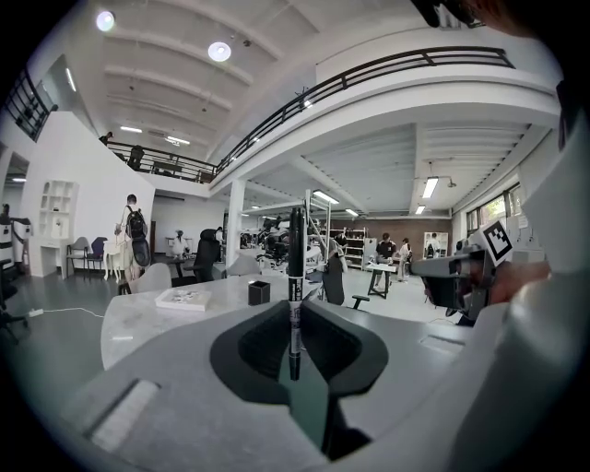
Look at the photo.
The distance between the camera and the spot at (241, 187) comes out to 3.2 m.
The distance between the camera and the spot at (293, 190) comes out to 4.6 m.
The distance between the camera and the pen holder at (259, 292) comes out to 0.7 m.
